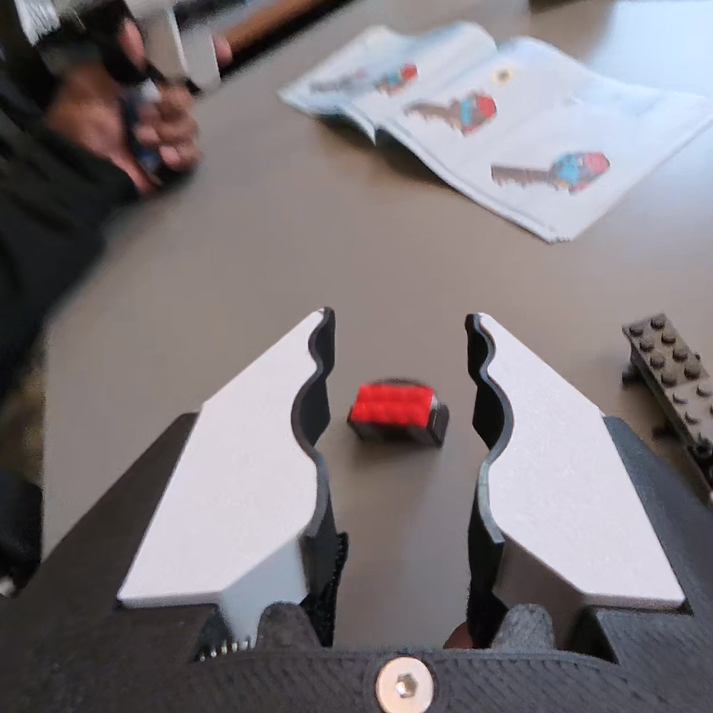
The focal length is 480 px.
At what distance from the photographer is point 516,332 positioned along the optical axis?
0.211m

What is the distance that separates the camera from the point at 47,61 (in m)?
0.398

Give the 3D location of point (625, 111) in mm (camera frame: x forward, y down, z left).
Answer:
(271, -147, -163)

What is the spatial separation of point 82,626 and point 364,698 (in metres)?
0.037

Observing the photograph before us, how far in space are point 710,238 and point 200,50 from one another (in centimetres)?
42.0

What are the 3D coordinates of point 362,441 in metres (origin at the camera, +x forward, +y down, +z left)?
(0.211, 0.037, -0.005)

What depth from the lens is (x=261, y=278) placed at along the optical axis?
31.5 centimetres

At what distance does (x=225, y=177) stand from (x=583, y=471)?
0.415 m

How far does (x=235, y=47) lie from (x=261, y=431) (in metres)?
1.136

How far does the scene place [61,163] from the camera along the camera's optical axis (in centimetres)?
40.9

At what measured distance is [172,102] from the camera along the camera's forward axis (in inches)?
16.26

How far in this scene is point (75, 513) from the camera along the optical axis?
25.3cm

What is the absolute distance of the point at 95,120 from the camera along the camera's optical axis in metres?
0.404

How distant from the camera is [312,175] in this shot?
372 mm

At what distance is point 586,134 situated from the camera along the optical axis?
27.2 cm

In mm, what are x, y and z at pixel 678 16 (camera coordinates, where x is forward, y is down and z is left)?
(311, -236, -226)
